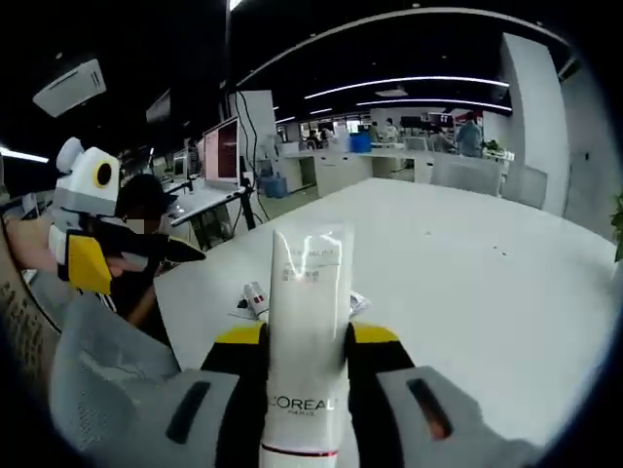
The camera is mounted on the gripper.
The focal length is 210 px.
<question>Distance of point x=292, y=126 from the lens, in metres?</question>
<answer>The camera is 5.14 m from point x=292, y=126.</answer>
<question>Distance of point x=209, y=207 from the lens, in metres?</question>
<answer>The camera is 0.55 m from point x=209, y=207.</answer>
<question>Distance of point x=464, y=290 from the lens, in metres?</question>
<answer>The camera is 0.28 m from point x=464, y=290.</answer>
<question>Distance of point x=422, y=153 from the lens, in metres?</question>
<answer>The camera is 2.33 m from point x=422, y=153.</answer>
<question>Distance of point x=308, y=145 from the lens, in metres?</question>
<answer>The camera is 4.17 m from point x=308, y=145.</answer>
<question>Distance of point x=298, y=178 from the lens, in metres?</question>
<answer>The camera is 3.90 m from point x=298, y=178.</answer>
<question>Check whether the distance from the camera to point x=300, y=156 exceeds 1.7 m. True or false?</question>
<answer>true</answer>
